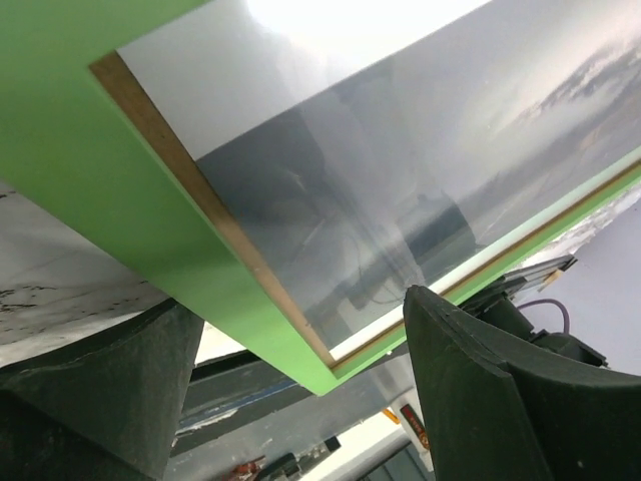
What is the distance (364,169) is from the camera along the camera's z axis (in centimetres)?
13.9

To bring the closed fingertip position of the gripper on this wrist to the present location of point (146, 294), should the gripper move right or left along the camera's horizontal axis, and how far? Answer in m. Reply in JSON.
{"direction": "left", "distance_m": 0.055}

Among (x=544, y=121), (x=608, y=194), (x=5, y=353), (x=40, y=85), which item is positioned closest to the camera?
(x=40, y=85)

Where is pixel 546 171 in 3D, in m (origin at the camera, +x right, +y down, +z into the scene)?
(0.135, -0.044, 0.235)

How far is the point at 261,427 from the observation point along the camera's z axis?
1.282 feet

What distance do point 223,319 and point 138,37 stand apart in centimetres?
9.8

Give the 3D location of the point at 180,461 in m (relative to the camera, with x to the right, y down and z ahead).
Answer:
(-0.119, 0.181, 0.326)

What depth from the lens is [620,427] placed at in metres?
0.047

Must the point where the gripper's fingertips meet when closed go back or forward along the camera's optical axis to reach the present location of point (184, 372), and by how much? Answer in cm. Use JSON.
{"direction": "back", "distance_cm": 2.5}

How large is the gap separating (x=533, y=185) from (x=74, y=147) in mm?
242

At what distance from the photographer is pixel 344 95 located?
4.31 inches

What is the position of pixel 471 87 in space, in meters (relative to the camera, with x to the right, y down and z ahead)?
(0.052, -0.055, 0.137)

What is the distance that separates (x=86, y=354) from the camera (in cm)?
8.2

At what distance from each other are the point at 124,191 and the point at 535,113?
172 mm

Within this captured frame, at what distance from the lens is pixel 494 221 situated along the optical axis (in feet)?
0.813

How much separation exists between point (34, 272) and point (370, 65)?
106mm

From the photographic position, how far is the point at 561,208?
1.019ft

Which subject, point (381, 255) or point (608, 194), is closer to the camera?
point (381, 255)

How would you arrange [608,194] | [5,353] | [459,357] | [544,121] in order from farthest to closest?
[608,194] > [544,121] > [5,353] > [459,357]

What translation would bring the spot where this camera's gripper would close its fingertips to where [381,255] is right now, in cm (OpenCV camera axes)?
(3.5, -1.4, 4.5)

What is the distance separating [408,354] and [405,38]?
0.464 m

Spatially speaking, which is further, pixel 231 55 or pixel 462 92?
pixel 462 92

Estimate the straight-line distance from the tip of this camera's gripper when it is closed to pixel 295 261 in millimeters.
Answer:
15

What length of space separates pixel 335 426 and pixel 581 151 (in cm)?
60.6

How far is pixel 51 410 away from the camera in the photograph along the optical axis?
63 mm

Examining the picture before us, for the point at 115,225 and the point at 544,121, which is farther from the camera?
the point at 544,121

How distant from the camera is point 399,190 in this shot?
0.529 ft
